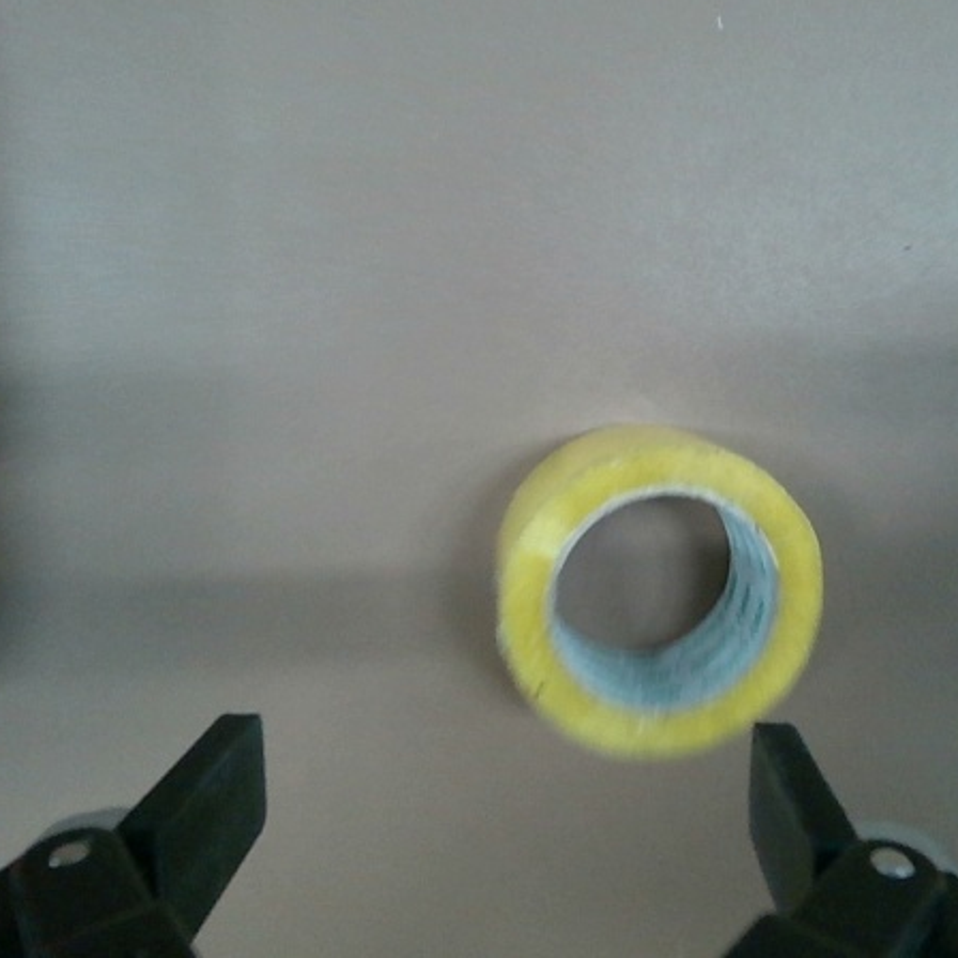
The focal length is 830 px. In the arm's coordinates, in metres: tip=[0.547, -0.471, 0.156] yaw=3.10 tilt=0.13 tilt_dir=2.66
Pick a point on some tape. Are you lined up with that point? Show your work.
Tape: at (661, 702)
Going straight down, the gripper lands at: (487, 566)
Gap right in the picture: about 0.058 m
Gap up in the picture: about -0.042 m
Picture right, in the arm's axes = (cos(yaw), sin(yaw)) = (cos(3.10), sin(3.10)) = (-0.999, 0.042)
Picture up, in the arm's axes = (-sin(yaw), cos(yaw)) = (-0.042, -0.999)
Move = gap right * picture right + gap up * picture up = 0.058 * (-0.999, 0.042) + (-0.042) * (-0.042, -0.999) = (-0.056, 0.044) m
New position = tip + move = (0.547, -0.471) + (-0.056, 0.044) = (0.491, -0.427) m
Distance to move = sqrt((-0.056)^2 + 0.044^2) = 0.071 m
Lined up (within 0.02 m)? 0.071 >= 0.02, so no
